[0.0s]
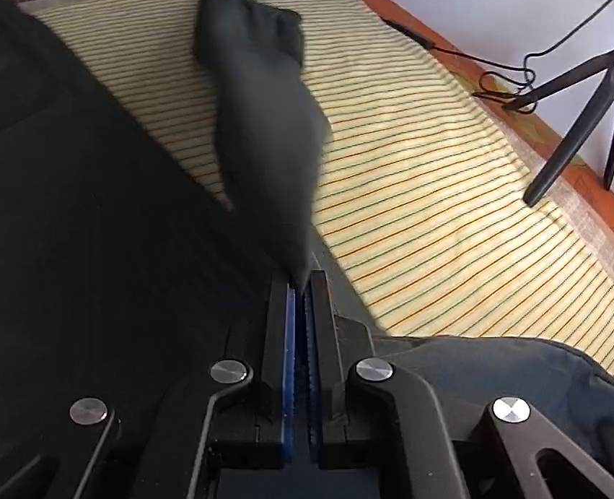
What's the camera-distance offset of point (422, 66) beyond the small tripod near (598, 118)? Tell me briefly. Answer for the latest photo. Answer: Roughly 0.124m.
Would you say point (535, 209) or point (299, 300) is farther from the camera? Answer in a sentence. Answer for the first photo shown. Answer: It's point (535, 209).
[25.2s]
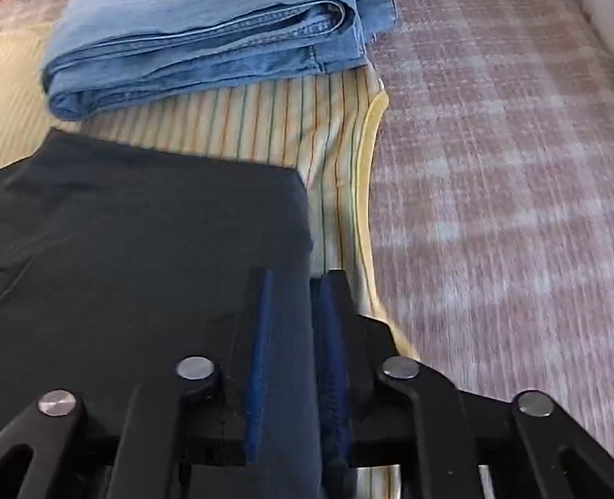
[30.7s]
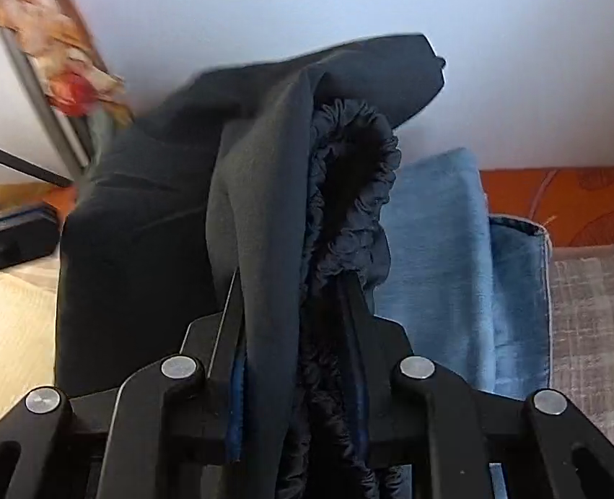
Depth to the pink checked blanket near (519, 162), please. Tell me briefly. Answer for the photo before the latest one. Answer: 0.245m.
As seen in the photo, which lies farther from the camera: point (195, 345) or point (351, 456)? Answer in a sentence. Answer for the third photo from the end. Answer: Point (195, 345) is farther.
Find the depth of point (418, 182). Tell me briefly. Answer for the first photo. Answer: Estimated at 0.338m.
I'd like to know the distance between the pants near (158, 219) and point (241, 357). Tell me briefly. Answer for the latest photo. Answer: Somewhere around 0.101m.
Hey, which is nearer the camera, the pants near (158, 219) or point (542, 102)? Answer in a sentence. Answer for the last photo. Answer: The pants near (158, 219) are closer.
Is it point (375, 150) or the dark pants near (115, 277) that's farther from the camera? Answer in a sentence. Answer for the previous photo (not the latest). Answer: Point (375, 150) is the more distant one.
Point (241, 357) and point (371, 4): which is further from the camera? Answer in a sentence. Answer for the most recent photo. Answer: Point (371, 4) is farther.
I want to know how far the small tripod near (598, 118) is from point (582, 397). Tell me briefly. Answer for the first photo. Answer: Somewhere around 0.247m.
